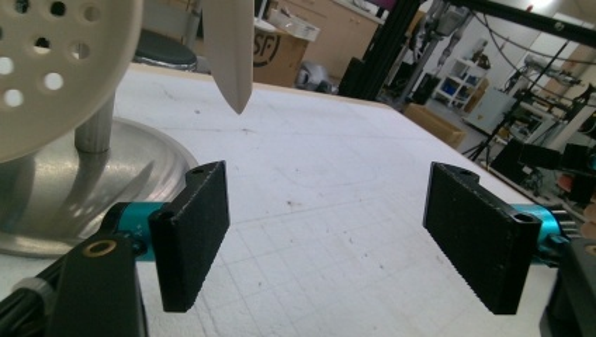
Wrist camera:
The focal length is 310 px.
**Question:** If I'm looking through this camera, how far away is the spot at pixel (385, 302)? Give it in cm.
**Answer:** 20.3 cm.

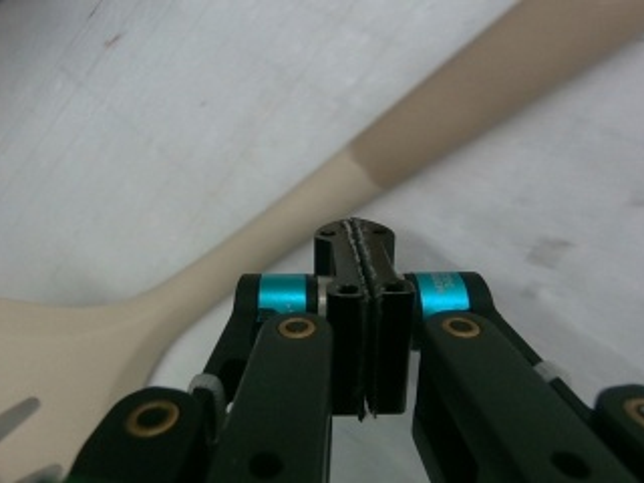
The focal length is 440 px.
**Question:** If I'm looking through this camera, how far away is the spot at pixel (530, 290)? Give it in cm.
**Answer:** 10.1 cm.

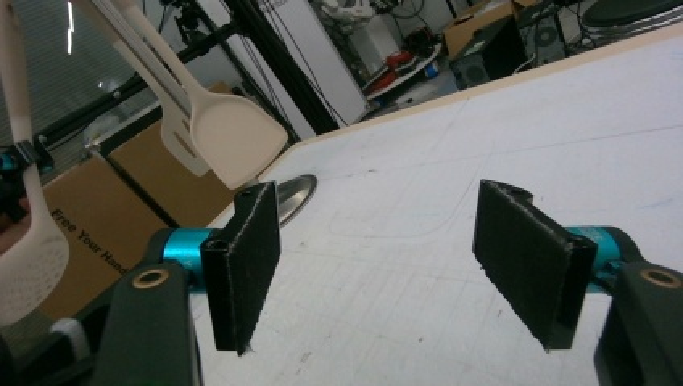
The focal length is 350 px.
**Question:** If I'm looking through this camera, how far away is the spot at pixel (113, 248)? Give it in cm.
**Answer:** 171.7 cm.

